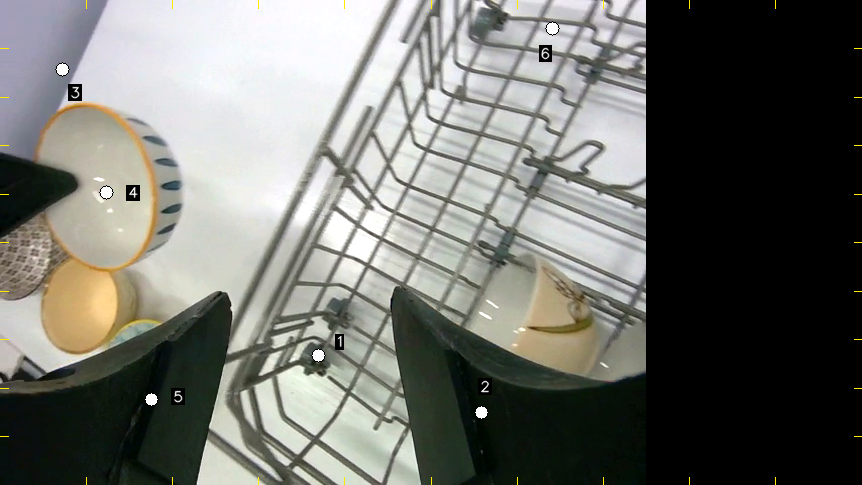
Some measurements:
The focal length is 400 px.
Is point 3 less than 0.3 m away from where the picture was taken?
No
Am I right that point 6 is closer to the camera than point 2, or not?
No
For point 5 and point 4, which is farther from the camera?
point 4
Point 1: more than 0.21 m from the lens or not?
Yes
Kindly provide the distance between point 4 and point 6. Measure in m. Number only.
0.430
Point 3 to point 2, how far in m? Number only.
0.738
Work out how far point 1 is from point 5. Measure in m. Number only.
0.329
